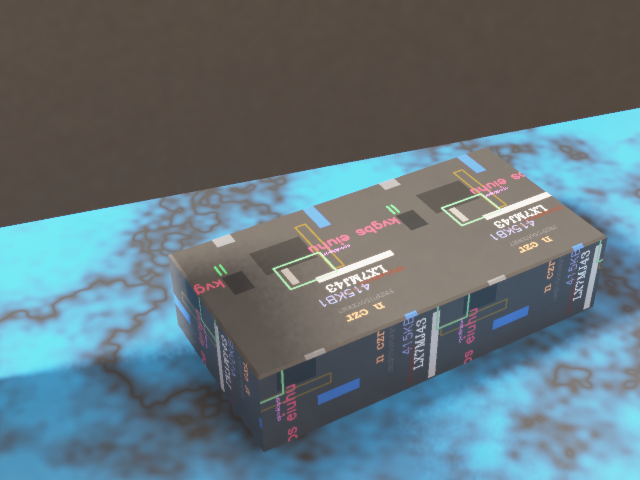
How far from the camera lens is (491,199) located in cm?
34.6

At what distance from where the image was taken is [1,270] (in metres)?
0.371

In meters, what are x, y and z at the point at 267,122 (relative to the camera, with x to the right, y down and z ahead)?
(-0.037, -0.083, 0.685)

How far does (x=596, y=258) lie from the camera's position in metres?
0.332

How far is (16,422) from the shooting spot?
30.9cm

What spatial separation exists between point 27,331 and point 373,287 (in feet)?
0.415

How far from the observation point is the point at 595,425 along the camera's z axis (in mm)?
305

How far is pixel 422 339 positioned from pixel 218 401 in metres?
0.069

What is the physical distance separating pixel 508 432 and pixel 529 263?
0.055m

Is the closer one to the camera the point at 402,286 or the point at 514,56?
the point at 402,286

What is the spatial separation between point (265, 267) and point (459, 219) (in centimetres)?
7.1

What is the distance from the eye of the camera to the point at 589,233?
33.0 cm

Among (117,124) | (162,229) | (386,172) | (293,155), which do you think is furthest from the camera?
(293,155)

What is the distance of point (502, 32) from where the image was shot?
2.305 ft

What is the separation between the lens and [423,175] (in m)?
0.359

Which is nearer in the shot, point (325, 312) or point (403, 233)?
point (325, 312)

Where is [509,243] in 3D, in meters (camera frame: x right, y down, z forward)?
(0.064, 0.001, 0.326)

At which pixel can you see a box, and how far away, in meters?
[380,290], 0.307 meters
